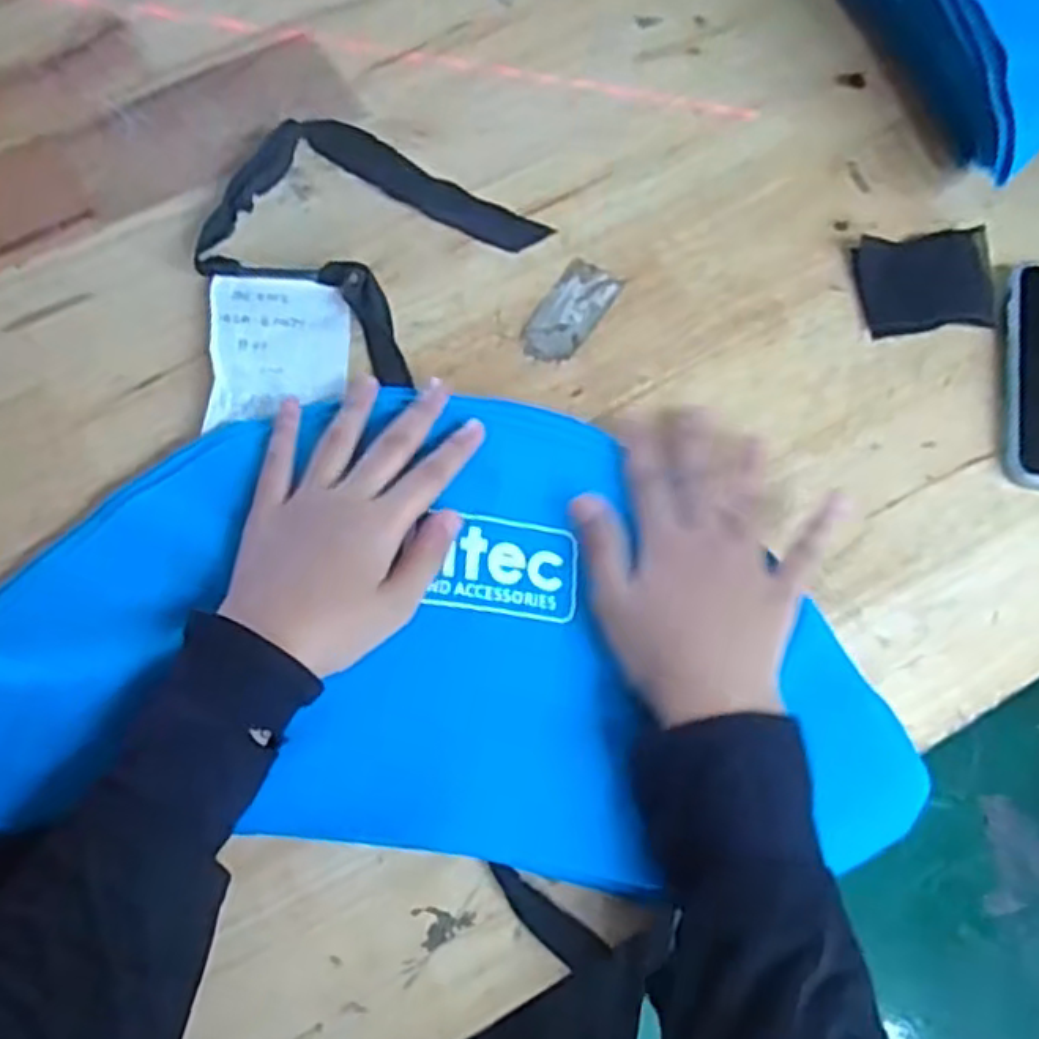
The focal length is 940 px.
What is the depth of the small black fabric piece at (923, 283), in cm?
54.2
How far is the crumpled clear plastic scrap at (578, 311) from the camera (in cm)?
53.8
